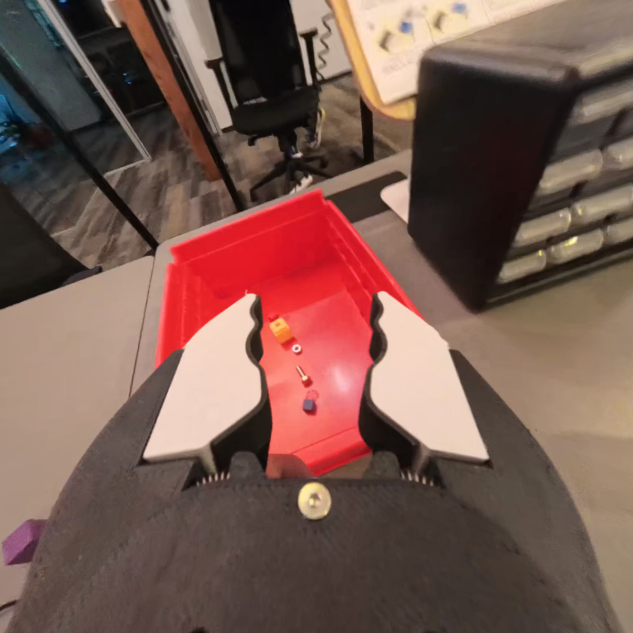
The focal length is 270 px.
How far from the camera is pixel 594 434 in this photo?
216 millimetres

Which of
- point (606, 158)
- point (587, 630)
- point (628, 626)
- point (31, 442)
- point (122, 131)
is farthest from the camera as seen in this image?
point (122, 131)

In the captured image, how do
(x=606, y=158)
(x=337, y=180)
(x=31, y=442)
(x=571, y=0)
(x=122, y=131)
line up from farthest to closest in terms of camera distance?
1. (x=122, y=131)
2. (x=337, y=180)
3. (x=31, y=442)
4. (x=571, y=0)
5. (x=606, y=158)

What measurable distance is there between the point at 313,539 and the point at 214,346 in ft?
0.210

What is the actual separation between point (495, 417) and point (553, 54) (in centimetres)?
22.3

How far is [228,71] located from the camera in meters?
1.642

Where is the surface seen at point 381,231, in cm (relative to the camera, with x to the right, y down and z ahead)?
(10.7, -13.8, 43.3)

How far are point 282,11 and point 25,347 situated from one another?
212.8 centimetres

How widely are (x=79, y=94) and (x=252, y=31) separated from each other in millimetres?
4333

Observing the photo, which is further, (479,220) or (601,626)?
(479,220)

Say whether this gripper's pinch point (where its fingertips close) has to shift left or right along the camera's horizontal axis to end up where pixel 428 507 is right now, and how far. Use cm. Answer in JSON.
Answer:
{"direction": "right", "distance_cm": 2.0}

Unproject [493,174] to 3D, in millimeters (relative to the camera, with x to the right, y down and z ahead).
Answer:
(140, -112, 210)

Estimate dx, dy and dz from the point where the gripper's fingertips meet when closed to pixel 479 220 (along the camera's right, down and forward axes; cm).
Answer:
(14.7, -7.7, 9.8)

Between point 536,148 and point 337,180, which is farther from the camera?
point 337,180

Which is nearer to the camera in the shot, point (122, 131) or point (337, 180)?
point (337, 180)

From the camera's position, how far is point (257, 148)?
9.031 feet

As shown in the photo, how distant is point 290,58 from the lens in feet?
5.447

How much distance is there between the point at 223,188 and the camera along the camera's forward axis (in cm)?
232.5

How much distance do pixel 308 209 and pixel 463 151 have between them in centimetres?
18.9

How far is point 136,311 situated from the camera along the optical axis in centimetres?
45.9

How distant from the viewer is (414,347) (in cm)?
9.1

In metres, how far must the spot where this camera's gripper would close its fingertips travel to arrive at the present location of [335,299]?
0.222

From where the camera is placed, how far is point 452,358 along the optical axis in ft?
0.284

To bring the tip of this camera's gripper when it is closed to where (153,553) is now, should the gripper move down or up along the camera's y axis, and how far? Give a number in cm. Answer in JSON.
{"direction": "down", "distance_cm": 4.9}

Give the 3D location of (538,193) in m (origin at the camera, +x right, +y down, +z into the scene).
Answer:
(0.165, -0.091, 0.197)

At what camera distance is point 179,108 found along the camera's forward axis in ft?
6.608

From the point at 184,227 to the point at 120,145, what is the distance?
3308 millimetres
